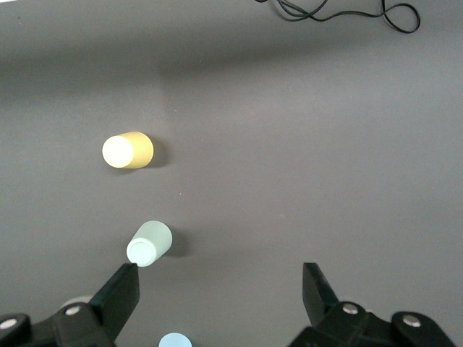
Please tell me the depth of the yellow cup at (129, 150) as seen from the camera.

~48.9 centimeters

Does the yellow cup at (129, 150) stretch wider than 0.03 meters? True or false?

true

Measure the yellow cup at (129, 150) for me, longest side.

~10.1 centimeters

